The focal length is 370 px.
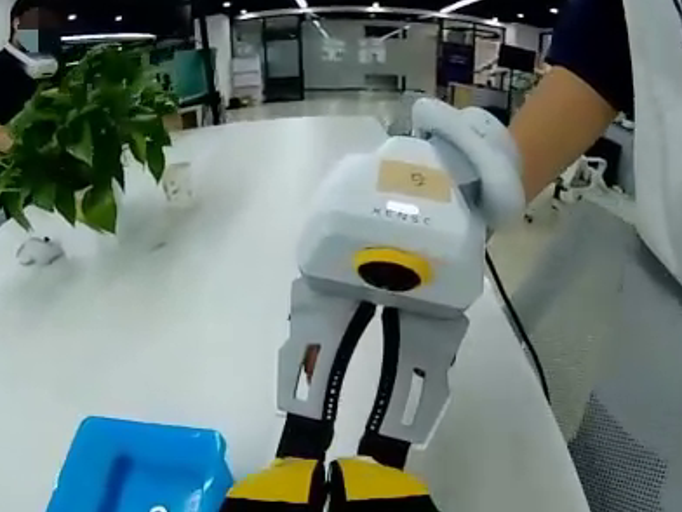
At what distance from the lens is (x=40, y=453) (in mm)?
217

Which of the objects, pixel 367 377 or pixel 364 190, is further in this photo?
pixel 367 377

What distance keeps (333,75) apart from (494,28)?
10.194 feet

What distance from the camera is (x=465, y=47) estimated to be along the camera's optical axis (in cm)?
548.0

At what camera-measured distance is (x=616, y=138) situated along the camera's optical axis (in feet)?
9.535

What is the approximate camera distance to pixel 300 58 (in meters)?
5.709

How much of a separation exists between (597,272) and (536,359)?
0.369ft

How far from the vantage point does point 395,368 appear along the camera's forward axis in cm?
16.0

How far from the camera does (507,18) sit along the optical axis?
5.024m

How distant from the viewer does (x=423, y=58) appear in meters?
5.705

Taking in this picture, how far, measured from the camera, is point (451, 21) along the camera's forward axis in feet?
17.473

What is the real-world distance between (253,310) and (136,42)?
5897mm

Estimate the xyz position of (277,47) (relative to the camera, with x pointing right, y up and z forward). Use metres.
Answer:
(-1.050, 3.669, 5.620)

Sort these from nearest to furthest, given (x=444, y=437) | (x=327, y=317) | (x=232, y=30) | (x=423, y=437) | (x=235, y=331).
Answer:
1. (x=423, y=437)
2. (x=327, y=317)
3. (x=444, y=437)
4. (x=235, y=331)
5. (x=232, y=30)

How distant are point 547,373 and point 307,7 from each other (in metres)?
6.693

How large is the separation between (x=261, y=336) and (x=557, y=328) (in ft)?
1.039

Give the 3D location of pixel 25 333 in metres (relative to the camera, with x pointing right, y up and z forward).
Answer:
(-0.436, -0.094, 0.358)

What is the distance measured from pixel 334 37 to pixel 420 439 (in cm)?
665.8

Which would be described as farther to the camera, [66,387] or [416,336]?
[66,387]

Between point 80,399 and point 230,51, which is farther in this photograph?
point 230,51

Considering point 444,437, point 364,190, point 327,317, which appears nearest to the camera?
point 364,190

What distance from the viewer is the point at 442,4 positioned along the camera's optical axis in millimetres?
5088

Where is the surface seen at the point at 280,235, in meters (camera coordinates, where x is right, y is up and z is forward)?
(-0.093, 0.032, 0.568)
